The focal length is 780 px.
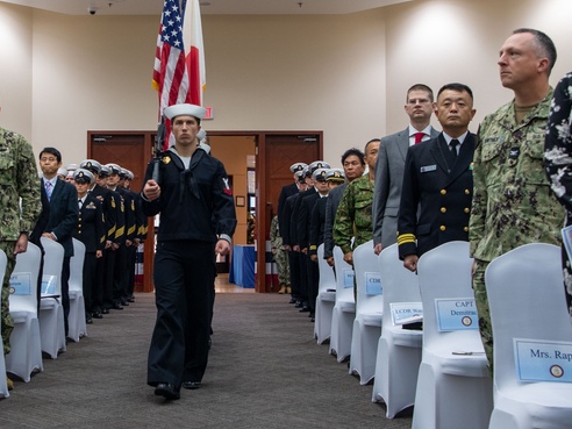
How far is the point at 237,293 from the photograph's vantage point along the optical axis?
12921 millimetres

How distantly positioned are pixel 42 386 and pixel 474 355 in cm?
267

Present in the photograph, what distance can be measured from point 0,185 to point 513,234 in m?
2.84

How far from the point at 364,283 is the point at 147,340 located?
8.93ft

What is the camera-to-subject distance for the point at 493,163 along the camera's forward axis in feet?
10.5

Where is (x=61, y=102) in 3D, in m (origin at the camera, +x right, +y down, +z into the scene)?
(-3.73, -1.86, 12.51)

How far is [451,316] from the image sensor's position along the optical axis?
3.51 metres

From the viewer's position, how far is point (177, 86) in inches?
224

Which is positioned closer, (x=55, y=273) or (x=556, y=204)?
(x=556, y=204)

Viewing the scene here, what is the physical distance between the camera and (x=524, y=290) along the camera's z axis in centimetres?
268

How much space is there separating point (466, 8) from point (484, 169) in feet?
31.0

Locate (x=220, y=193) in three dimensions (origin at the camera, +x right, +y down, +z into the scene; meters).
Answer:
(-0.40, -0.13, 4.67)

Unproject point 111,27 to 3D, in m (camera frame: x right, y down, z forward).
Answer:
(-2.92, -3.13, 12.65)

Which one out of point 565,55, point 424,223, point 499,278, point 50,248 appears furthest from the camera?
point 565,55

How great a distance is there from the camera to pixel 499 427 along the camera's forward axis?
8.44 feet

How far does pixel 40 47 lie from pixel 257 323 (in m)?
6.78

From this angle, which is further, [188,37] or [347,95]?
[347,95]

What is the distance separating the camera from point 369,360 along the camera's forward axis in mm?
4904

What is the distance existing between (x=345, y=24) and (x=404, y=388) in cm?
984

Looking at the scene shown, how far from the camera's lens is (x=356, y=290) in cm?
507

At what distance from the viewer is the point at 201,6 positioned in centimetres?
1207

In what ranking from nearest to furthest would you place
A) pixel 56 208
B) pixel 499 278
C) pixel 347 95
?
pixel 499 278 → pixel 56 208 → pixel 347 95

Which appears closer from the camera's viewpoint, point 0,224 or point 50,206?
point 0,224
